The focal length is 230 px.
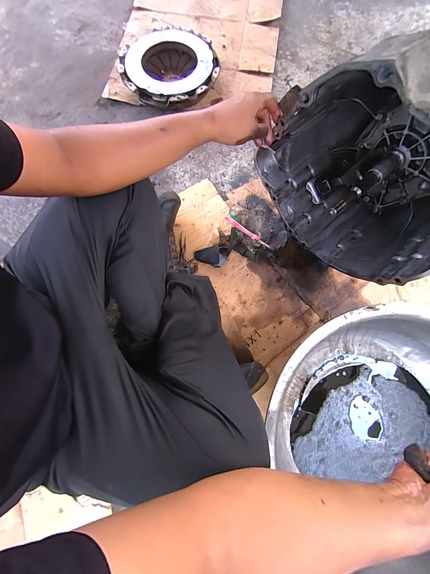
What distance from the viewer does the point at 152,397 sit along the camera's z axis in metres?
0.341

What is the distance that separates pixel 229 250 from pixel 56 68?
886 millimetres

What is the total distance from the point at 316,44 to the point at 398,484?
4.018 ft

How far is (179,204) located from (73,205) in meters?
0.251

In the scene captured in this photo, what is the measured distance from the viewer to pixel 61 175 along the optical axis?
311 millimetres

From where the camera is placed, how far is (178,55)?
2.493ft

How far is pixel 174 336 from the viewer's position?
1.391 feet

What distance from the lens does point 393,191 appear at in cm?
51.9

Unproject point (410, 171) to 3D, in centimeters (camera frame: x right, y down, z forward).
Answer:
(39.4, -23.3, 45.4)

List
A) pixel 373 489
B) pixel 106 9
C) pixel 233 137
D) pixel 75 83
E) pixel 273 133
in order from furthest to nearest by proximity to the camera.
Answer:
pixel 106 9
pixel 75 83
pixel 273 133
pixel 233 137
pixel 373 489

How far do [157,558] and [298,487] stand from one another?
0.161 meters

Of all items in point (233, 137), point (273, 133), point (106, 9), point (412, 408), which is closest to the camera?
point (233, 137)

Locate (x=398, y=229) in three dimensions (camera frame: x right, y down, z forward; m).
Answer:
(0.444, -0.139, 0.544)

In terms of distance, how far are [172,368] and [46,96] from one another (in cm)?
98.6

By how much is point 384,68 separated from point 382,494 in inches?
19.43

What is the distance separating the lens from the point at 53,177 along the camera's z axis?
0.997 feet

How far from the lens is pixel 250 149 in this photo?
0.712 metres

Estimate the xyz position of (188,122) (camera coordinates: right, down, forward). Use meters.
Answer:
(-0.040, -0.250, 0.341)

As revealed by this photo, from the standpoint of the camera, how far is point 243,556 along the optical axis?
0.193 meters

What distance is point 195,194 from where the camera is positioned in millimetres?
649

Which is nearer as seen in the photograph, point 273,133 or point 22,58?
point 273,133

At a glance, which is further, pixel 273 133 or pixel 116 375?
pixel 273 133
